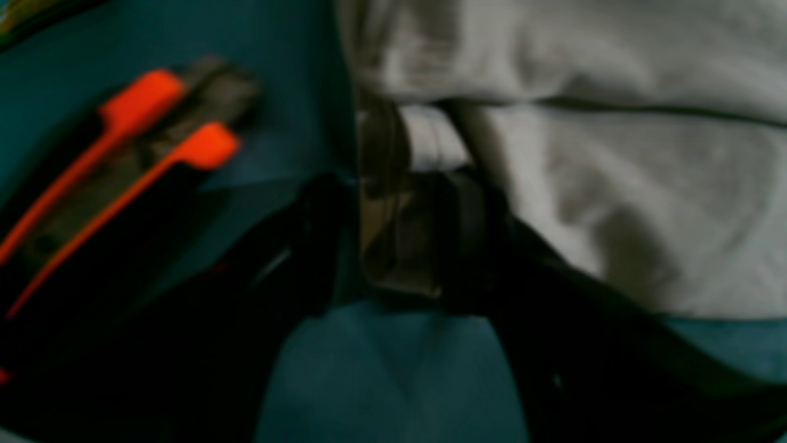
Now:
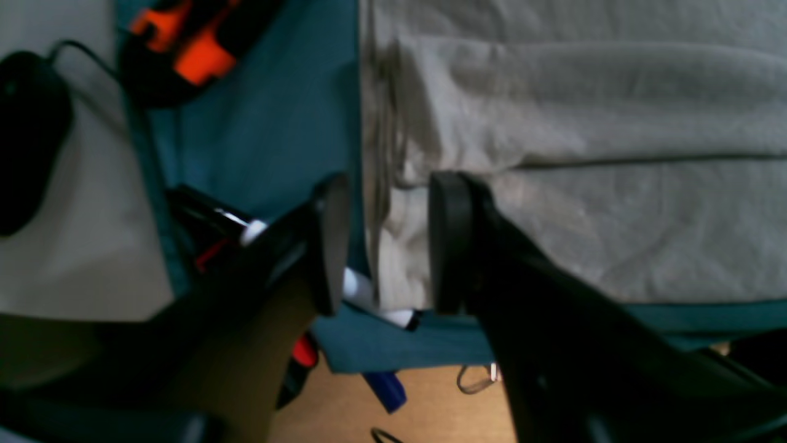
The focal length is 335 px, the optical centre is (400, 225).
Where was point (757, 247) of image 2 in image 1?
out of view
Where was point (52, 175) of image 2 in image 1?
out of view
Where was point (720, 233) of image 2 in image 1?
out of view
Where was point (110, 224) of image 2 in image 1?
out of view
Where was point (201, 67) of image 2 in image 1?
out of view
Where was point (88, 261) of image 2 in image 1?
out of view
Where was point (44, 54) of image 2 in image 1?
out of view
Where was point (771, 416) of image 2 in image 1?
on the gripper
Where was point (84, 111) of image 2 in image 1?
out of view
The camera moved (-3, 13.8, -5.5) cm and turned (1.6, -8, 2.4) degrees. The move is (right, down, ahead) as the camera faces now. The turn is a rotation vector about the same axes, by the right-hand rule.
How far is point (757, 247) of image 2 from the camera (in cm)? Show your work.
Same point in image 1: out of view, so can't triangulate
Depth: about 18.5 cm
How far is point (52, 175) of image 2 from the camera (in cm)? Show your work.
Same point in image 1: out of view, so can't triangulate
Depth: about 18.8 cm
